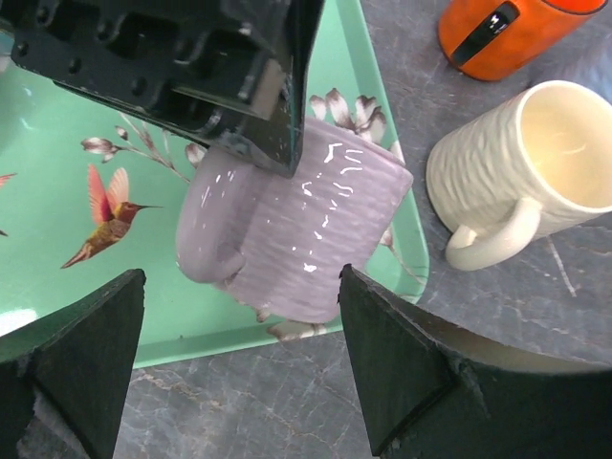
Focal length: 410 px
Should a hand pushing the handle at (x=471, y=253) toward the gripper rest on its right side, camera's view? yes
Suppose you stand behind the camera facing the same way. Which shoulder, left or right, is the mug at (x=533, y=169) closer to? right
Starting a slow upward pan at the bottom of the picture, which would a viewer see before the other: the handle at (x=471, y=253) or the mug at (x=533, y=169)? the handle
